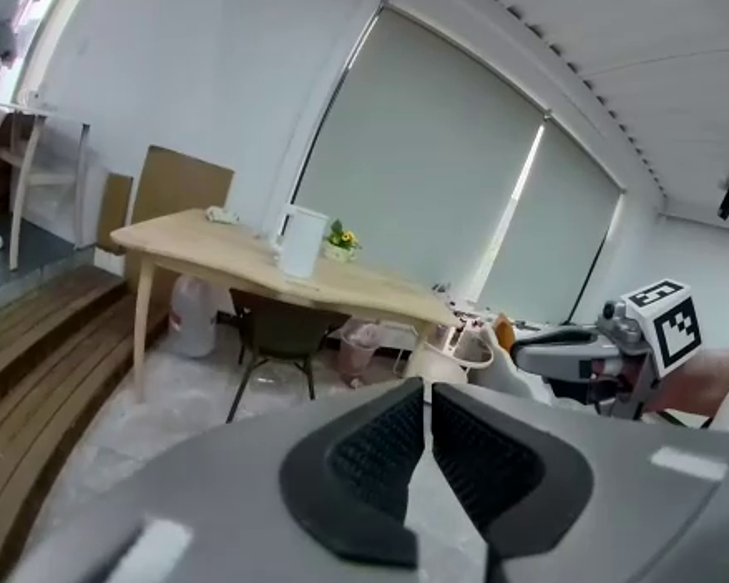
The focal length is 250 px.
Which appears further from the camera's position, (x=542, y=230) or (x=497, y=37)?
(x=542, y=230)

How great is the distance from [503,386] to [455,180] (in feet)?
5.22

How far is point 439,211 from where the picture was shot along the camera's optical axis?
6.069 feet

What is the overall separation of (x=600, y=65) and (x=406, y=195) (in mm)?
1991

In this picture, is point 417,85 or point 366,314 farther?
point 417,85

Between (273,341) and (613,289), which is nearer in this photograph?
(273,341)

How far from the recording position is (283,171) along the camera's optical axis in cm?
141.5

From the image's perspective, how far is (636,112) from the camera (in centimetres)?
105.8

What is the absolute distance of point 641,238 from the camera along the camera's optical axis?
2.08 meters

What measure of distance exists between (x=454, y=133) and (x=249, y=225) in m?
1.61

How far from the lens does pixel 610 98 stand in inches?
45.76

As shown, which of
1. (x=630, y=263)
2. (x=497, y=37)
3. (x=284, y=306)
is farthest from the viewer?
(x=630, y=263)

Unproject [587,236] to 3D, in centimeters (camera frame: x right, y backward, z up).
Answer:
(258.4, -215.8, 60.3)

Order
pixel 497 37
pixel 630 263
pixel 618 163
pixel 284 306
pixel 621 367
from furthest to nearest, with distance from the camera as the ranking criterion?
pixel 630 263, pixel 618 163, pixel 497 37, pixel 284 306, pixel 621 367

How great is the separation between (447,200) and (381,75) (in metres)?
1.07

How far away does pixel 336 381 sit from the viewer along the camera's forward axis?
159.1cm

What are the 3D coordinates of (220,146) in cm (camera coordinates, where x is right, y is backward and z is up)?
(-91.1, -132.8, 82.8)

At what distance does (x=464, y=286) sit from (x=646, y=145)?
2.68 meters

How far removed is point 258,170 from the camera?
1412mm

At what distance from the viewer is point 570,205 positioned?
1974 mm

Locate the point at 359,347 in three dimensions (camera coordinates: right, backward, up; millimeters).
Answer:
(-36, -1585, -353)

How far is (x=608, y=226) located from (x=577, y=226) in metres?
0.72

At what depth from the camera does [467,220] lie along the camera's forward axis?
1910mm
